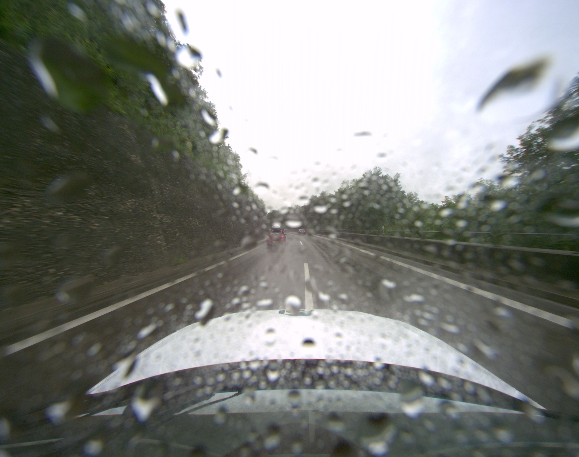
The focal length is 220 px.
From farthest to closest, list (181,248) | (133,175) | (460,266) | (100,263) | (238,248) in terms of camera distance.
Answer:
(238,248) → (181,248) → (133,175) → (460,266) → (100,263)

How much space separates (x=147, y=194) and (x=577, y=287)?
1274cm

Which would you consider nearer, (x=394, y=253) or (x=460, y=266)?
(x=460, y=266)

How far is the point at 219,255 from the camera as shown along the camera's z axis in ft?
41.9

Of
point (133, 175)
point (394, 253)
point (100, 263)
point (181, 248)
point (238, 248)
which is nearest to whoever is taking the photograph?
point (100, 263)

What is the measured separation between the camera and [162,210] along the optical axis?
9352 millimetres

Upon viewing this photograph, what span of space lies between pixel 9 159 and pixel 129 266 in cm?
357

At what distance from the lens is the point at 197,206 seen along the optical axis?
42.9 feet

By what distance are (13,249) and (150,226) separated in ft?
13.8

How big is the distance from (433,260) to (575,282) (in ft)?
12.8

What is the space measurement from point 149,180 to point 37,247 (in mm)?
5209

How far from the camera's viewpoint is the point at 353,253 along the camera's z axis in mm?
12890

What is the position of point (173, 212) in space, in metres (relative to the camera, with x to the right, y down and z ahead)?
(-5.78, -0.68, 10.38)

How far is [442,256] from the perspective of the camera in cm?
867

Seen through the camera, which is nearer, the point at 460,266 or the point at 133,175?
the point at 460,266

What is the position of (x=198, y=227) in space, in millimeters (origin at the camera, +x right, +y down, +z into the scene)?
(-5379, -9, 12207)

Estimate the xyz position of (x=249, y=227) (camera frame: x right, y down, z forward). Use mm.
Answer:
(-5036, 56, 24557)

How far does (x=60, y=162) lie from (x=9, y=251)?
271 cm

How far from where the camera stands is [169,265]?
8639mm

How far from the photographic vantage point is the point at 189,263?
9.39 m

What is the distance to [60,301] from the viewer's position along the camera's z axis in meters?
4.57

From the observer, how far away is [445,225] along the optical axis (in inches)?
656

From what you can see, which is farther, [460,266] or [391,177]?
[391,177]
